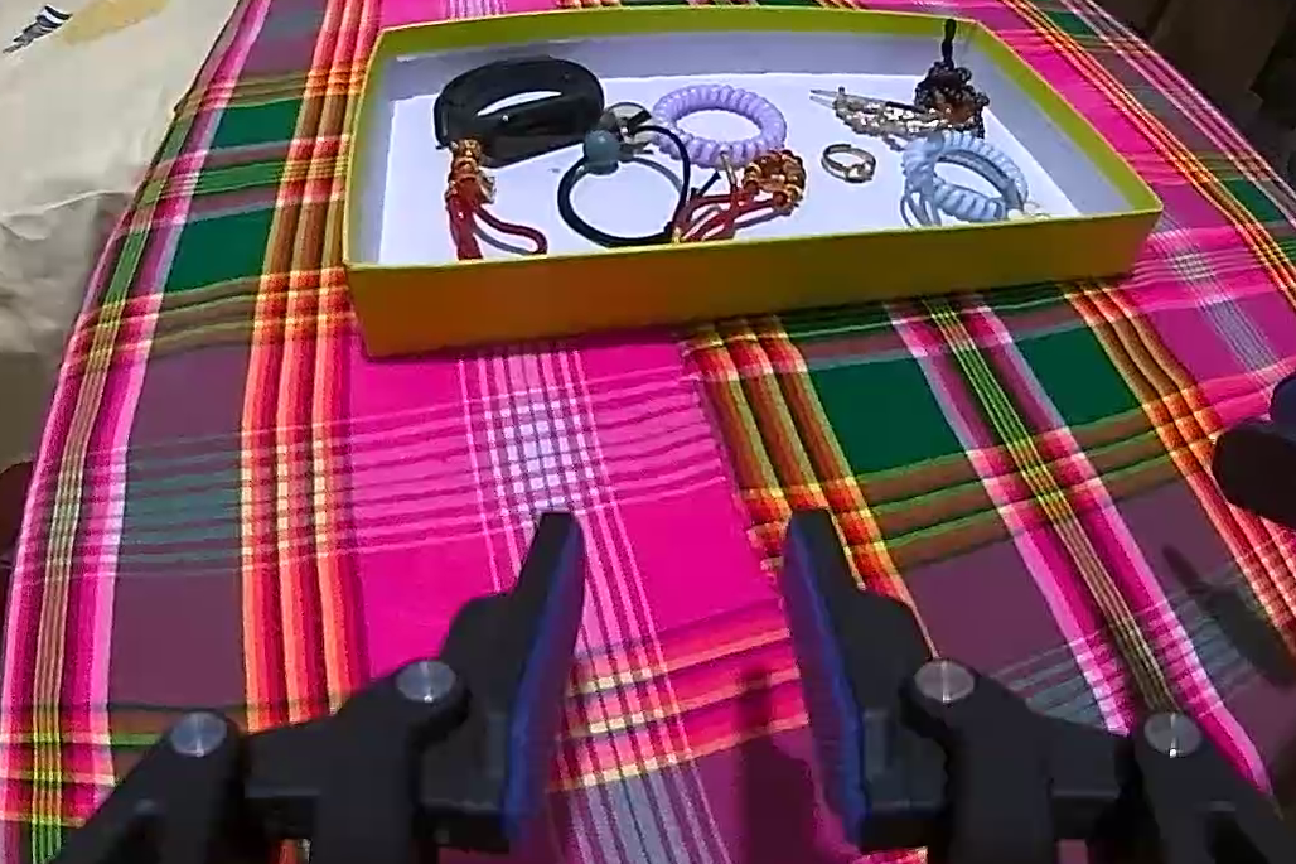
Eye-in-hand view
(1) How wide is the black elastic at (x=470, y=106), so I know how far to open the claw?
Solution: The real-world width of the black elastic at (x=470, y=106) is close to 6.4 centimeters.
(2) What depth would a depth sensor at the camera report for the black elastic at (x=470, y=106)?
Solution: The black elastic at (x=470, y=106) is at a depth of 27.0 centimeters.
